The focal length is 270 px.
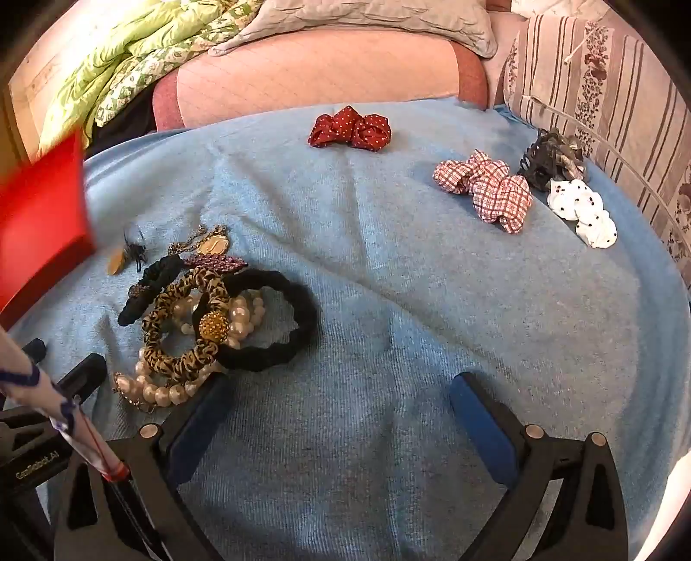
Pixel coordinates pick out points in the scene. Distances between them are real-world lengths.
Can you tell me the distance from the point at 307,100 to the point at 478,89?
0.405 metres

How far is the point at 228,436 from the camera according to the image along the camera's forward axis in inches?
3.73

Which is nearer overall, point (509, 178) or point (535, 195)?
point (509, 178)

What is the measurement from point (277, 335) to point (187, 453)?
0.072 meters

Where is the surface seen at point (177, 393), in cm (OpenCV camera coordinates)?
(-7.5, 4.4, 9.9)

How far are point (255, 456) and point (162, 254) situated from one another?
16.2cm

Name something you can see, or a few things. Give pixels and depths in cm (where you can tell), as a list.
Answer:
- pearls (161, 392): 9.8 cm
- red dotted scrunchie (350, 128): 23.6 cm
- checked scrunchie (488, 190): 16.3 cm
- striped pillow (605, 86)
- white dotted scrunchie (583, 212)

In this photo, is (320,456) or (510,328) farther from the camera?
(510,328)

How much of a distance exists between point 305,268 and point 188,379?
0.085m

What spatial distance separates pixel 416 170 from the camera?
225 millimetres

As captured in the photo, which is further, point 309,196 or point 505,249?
point 309,196

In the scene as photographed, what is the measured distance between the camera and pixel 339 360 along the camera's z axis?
0.378ft

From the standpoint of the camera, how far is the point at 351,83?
41.5cm

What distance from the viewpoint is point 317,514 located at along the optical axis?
0.247ft

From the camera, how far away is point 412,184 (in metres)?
0.210

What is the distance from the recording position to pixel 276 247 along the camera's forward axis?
0.160m

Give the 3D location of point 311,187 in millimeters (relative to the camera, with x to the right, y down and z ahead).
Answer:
(-25, -93, 208)

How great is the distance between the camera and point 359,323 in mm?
125
